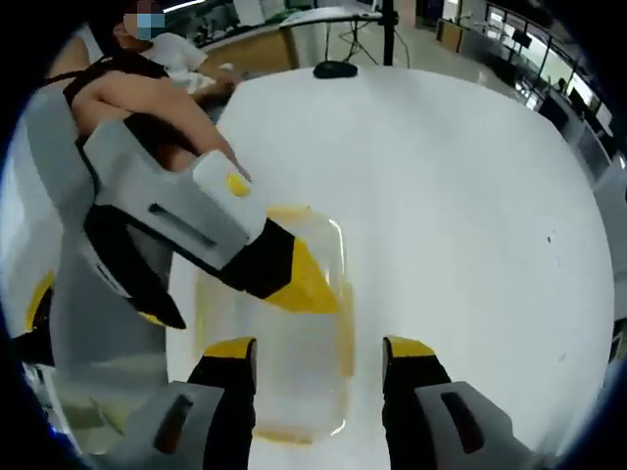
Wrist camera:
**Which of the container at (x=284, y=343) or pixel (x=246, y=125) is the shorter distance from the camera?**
container at (x=284, y=343)

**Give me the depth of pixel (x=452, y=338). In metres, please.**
0.169

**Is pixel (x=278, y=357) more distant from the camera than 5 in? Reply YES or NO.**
YES.

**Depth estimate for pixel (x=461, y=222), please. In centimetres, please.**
21.2

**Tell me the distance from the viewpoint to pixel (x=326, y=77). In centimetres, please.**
36.0

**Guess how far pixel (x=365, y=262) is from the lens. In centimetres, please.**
21.2

